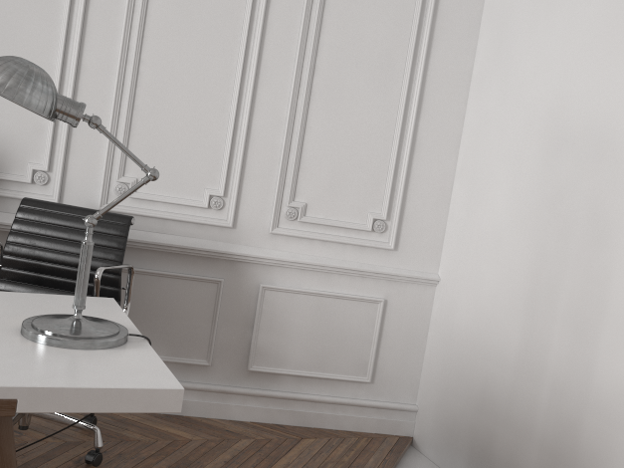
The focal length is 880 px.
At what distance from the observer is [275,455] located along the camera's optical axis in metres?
3.77

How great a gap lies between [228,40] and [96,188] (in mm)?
875

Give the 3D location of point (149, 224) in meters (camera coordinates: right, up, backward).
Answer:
(-0.72, 0.04, -3.99)

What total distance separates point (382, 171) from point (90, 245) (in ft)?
6.50

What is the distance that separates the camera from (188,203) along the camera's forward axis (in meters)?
3.98

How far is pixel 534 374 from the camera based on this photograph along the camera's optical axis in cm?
345

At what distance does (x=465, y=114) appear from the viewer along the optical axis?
409 centimetres

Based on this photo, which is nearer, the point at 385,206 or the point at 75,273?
the point at 75,273

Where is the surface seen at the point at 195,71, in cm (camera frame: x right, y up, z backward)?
(-51, 72, -392)

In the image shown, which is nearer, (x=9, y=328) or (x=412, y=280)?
(x=9, y=328)

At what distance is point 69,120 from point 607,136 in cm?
194

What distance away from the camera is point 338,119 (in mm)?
4023

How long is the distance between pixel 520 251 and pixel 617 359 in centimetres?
71

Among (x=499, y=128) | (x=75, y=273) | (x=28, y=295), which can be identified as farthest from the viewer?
(x=499, y=128)

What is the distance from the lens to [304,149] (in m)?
4.02

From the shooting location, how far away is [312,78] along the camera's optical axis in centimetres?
398

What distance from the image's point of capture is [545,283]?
135 inches

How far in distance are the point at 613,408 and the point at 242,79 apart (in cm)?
210

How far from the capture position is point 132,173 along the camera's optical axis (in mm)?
3948

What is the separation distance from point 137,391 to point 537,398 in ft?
6.27

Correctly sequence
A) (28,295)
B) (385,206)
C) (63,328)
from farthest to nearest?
(385,206)
(28,295)
(63,328)

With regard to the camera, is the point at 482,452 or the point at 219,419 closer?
the point at 482,452

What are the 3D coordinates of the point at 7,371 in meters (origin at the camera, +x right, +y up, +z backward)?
(-0.67, -0.30, -2.01)
